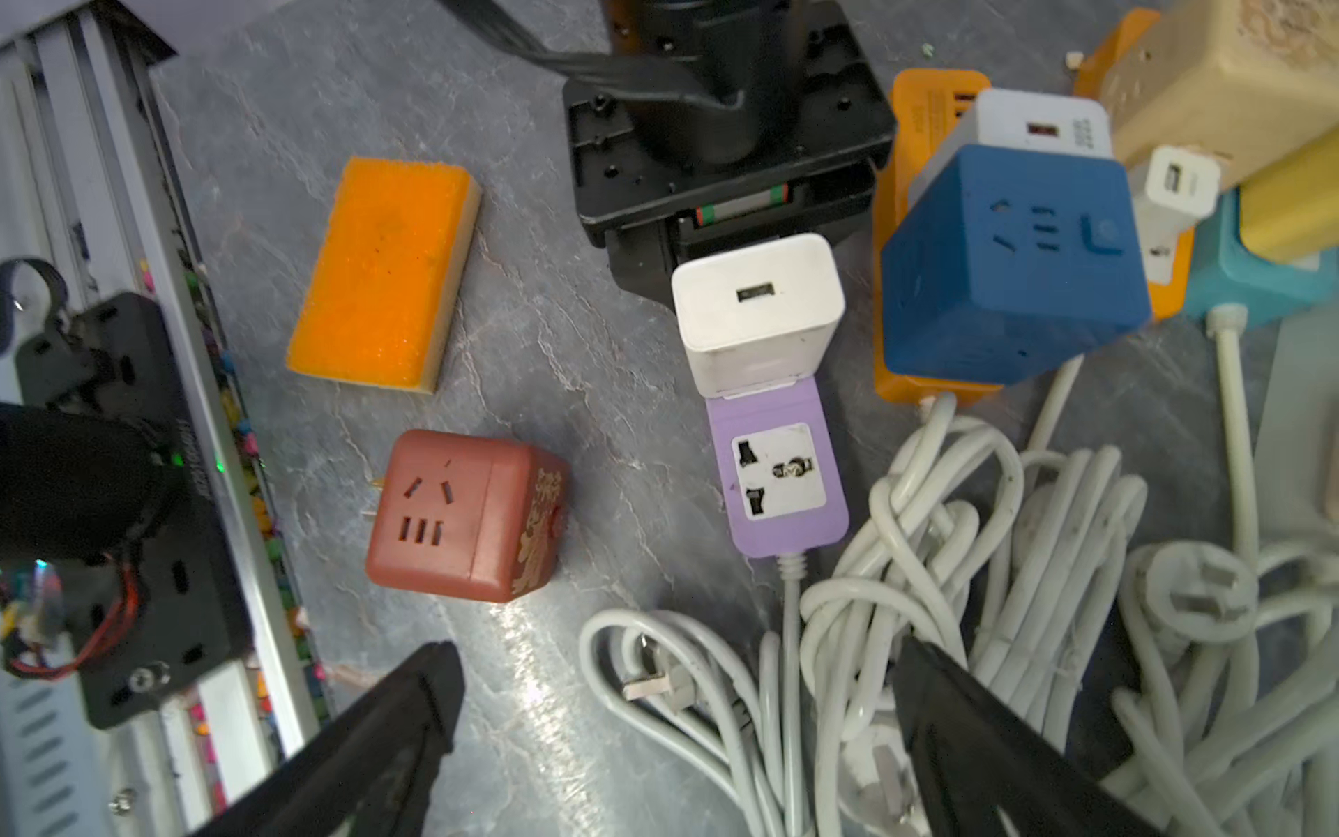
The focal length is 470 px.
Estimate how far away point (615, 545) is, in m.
0.225
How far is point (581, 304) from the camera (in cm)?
25.0
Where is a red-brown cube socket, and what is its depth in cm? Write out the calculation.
Location: (471, 513)
Endpoints: (380, 503), (561, 531)
Apparent size = √((561 - 380)² + (531 - 503)²) = 183 px
True size ≈ 7.2 cm
Distance = focal length · true size / apparent size = 470 · 7.2 / 183 = 18.5 cm
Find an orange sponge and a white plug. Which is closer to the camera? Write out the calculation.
Orange sponge: at (374, 323), depth ≈ 23.5 cm
White plug: at (760, 300), depth ≈ 15.3 cm
Comparison: 15.3 < 23.5
Closer: white plug
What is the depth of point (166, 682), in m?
0.214
